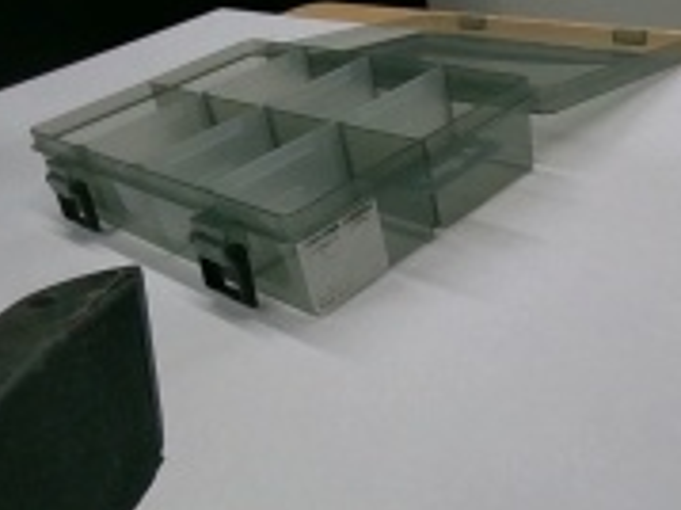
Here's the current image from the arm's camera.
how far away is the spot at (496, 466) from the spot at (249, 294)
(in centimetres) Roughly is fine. 12 centimetres
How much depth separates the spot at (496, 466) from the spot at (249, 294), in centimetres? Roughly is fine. 9 centimetres
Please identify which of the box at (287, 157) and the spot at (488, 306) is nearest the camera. the spot at (488, 306)
